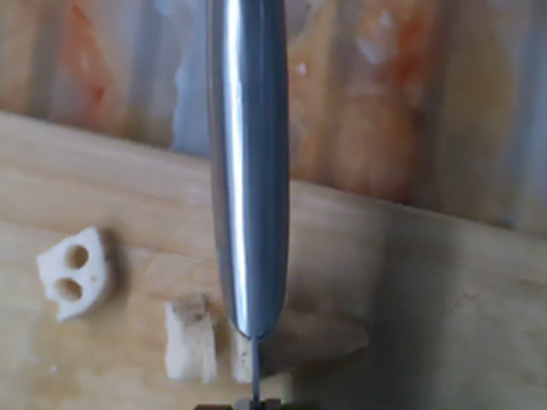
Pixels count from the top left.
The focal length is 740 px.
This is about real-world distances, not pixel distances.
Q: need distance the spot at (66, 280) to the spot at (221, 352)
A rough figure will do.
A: About 66 millimetres apart.
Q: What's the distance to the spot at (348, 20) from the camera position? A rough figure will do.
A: Roughly 308 millimetres.
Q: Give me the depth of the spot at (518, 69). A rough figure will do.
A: Depth: 313 millimetres.
